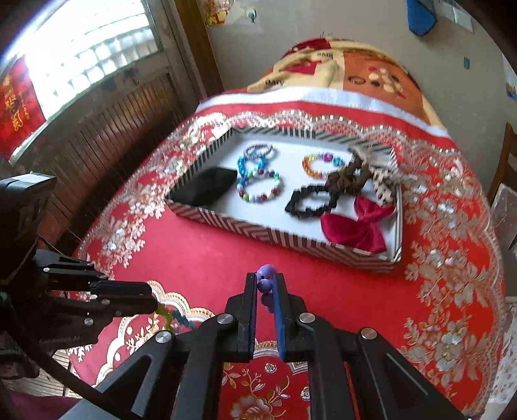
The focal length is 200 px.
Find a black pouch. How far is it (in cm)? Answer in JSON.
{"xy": [206, 187], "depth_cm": 27.7}
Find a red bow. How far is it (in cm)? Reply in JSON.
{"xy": [355, 226], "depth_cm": 21.2}
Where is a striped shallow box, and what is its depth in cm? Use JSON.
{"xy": [258, 231], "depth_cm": 23.2}
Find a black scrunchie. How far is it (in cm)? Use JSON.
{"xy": [310, 200], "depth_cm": 27.5}
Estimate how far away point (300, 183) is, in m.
0.30
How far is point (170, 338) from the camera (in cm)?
6.3
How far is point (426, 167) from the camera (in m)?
0.27
